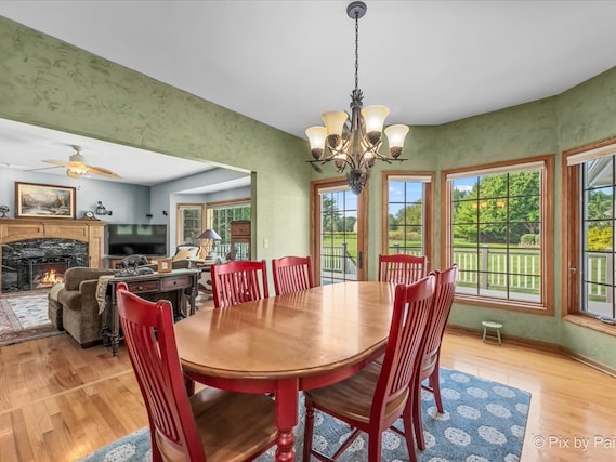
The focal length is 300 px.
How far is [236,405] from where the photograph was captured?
135 centimetres

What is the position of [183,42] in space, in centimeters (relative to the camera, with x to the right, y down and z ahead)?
(-94, -142, 223)

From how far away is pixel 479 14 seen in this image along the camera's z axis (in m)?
1.91

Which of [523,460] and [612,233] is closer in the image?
[523,460]

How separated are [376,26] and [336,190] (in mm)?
2498

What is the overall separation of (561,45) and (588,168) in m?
1.38

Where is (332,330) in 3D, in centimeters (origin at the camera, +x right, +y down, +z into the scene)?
(13, 50, 149)

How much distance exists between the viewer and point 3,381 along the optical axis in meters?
2.51

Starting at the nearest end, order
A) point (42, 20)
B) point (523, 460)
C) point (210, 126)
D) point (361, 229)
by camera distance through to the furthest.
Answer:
point (523, 460) → point (42, 20) → point (210, 126) → point (361, 229)

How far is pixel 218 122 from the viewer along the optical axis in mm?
3329

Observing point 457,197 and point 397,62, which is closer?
point 397,62

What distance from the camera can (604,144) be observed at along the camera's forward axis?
263cm

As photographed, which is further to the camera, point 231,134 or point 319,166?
point 319,166

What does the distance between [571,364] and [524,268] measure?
3.39 ft

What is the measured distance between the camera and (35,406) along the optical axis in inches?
85.1

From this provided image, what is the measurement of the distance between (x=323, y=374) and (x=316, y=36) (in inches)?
86.4

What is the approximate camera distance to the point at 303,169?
4469mm

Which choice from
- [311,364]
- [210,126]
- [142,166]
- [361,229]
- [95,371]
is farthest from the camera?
[142,166]

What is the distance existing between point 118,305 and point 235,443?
0.68m

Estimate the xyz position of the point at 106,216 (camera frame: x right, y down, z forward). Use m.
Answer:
(-5.21, -0.37, 7.72)

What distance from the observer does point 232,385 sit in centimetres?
108

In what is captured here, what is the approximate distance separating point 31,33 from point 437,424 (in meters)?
3.86

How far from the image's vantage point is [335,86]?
285cm
